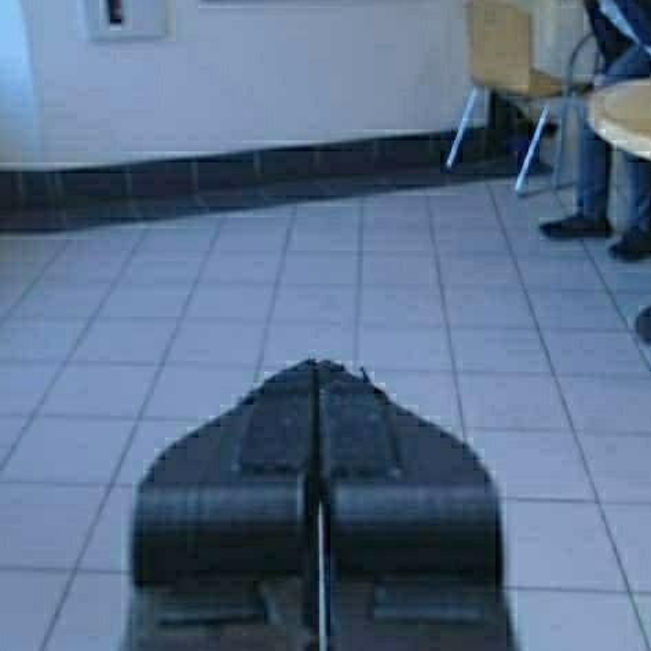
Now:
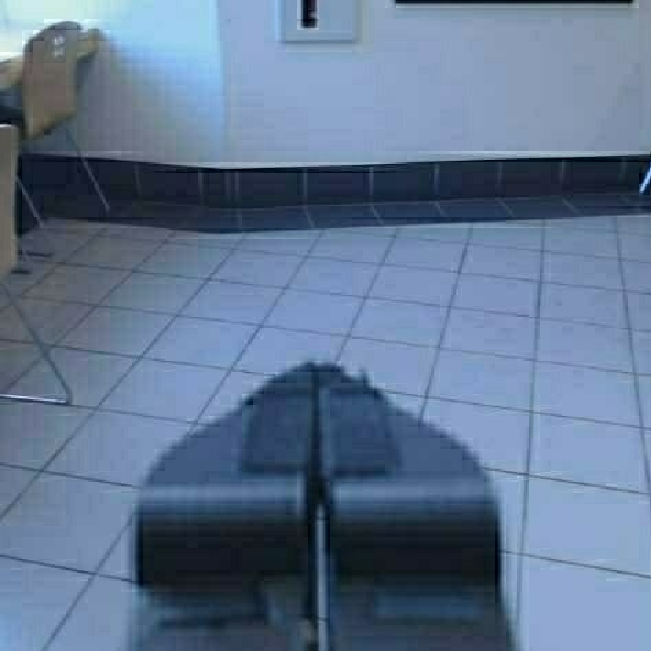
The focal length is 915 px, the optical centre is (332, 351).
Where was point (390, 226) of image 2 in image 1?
[215, 214]
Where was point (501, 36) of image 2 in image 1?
[302, 25]
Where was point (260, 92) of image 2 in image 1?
[72, 92]
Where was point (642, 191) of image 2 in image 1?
[449, 164]
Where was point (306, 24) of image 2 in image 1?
[112, 22]
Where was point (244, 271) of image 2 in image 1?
[72, 269]
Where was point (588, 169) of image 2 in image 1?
[397, 147]
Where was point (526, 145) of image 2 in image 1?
[337, 127]
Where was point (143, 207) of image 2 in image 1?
out of view
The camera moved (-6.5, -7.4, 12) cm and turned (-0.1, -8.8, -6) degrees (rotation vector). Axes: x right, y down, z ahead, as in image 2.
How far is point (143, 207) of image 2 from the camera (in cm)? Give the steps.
In image 1: out of view, so can't triangulate
Depth ≈ 327.9 cm
